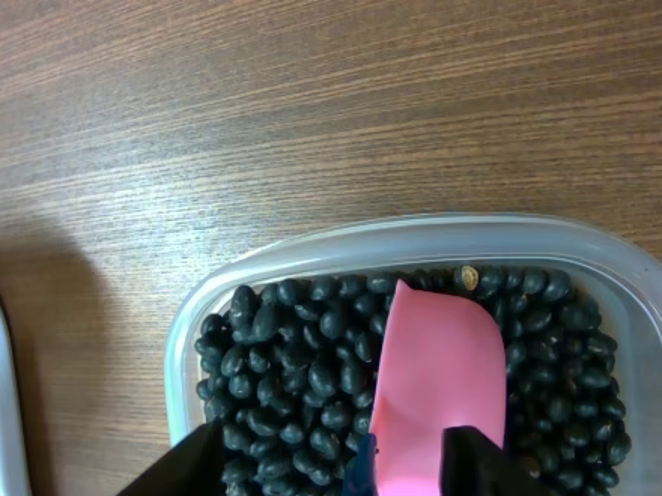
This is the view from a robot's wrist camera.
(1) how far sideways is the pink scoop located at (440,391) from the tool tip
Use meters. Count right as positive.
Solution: 0.027
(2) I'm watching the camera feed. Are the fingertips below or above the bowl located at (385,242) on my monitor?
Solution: below
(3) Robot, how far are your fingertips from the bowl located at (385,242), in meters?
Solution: 0.064
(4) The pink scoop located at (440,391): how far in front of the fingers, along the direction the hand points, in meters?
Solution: 0.035
